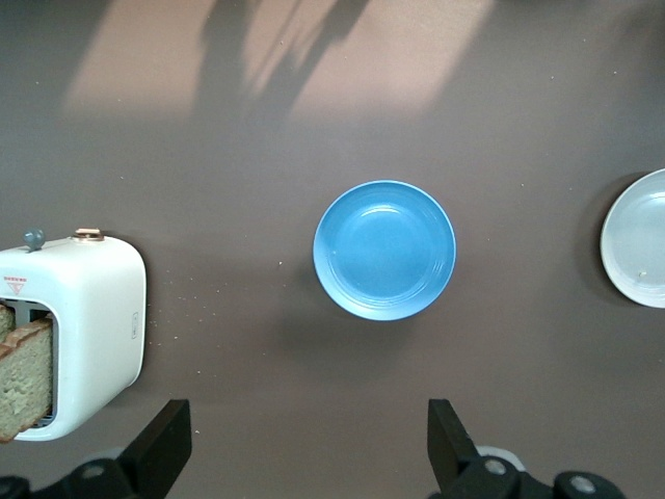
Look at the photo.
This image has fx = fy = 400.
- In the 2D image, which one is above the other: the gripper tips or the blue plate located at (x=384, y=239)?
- The blue plate located at (x=384, y=239) appears above the gripper tips in the 2D image.
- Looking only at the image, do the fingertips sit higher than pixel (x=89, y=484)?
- Yep.
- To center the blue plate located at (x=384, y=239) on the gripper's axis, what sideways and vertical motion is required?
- In the gripper frame, pointing the fingers straight at the blue plate located at (x=384, y=239) calls for a shift of 3.1 inches to the right and 1.8 inches up.
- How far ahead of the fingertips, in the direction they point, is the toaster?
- Along where the gripper points, the separation between its tips and the toaster is 11.5 inches.
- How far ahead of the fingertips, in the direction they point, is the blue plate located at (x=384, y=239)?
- Along where the gripper points, the separation between its tips and the blue plate is 16.6 inches.
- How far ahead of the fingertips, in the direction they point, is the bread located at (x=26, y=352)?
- Along where the gripper points, the separation between its tips and the bread located at (x=26, y=352) is 9.7 inches.
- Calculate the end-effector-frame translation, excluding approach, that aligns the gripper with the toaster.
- Aligning the claw with the toaster in the gripper's own frame takes 10.9 inches to the left and 0.4 inches up.
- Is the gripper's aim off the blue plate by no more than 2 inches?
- Nope.
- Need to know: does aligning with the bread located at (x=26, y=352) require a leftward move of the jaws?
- Yep.
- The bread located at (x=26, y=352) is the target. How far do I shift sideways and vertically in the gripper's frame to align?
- In the end effector's frame, pointing the fingers straight at the bread located at (x=26, y=352) calls for a shift of 12.3 inches to the left and 2.5 inches down.
